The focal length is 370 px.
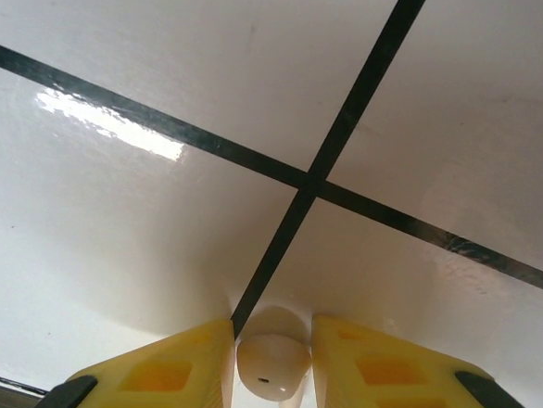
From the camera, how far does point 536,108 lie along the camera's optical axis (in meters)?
0.063

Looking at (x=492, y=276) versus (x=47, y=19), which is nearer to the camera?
(x=47, y=19)

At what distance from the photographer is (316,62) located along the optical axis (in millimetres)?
62

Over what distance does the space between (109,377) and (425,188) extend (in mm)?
68

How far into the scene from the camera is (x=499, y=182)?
0.232 ft

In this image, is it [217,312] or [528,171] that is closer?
[528,171]

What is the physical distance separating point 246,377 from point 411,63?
82mm

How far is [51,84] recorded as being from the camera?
65mm

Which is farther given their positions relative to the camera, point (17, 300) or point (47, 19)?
point (17, 300)

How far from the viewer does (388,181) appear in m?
0.072

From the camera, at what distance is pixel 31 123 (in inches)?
2.72

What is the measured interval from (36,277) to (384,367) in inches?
3.27

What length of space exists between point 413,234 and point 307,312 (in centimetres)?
3.2

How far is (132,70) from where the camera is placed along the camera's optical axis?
6.3 centimetres

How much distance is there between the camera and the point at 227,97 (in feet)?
0.214

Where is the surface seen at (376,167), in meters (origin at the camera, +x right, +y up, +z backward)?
(0.020, 0.007, -0.070)

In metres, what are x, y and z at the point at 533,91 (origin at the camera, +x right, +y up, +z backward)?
(0.044, 0.019, -0.062)

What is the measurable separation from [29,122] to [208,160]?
3.5cm

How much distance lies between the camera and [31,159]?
0.073m

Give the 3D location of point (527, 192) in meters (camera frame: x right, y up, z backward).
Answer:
(0.050, 0.002, -0.071)

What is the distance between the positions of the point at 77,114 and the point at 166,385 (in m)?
0.055
